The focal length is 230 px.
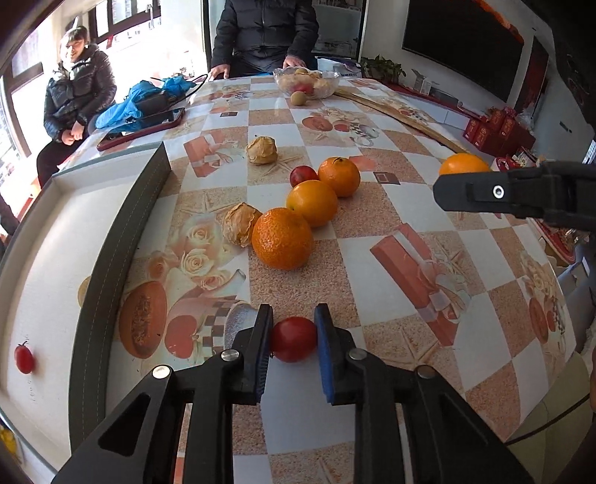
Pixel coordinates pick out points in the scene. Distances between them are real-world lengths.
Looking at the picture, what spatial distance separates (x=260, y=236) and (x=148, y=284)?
0.086 m

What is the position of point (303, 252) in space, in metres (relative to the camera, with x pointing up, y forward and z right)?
(0.001, 0.131, 0.006)

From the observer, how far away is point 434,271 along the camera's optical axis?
0.151 meters

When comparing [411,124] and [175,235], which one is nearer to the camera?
[175,235]

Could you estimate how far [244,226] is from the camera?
143mm

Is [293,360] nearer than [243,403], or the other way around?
[243,403]

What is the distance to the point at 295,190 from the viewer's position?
0.491ft

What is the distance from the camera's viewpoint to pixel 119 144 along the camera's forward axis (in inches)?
10.20

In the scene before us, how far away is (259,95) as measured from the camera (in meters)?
0.347

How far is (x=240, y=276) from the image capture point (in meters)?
0.142

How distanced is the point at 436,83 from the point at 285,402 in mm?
2787

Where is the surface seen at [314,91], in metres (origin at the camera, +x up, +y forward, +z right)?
(0.282, 0.322, 0.038)

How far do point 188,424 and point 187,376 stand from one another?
0.055 meters

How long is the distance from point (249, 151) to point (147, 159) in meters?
0.111

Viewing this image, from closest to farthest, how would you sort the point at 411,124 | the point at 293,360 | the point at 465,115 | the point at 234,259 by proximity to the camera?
the point at 293,360
the point at 234,259
the point at 411,124
the point at 465,115

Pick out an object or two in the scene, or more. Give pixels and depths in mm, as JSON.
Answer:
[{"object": "tray", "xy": [123, 238], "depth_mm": 130}, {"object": "small red fruit", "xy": [293, 343], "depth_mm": 101}]

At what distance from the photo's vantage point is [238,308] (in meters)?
0.130

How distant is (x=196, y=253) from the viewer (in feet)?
0.490
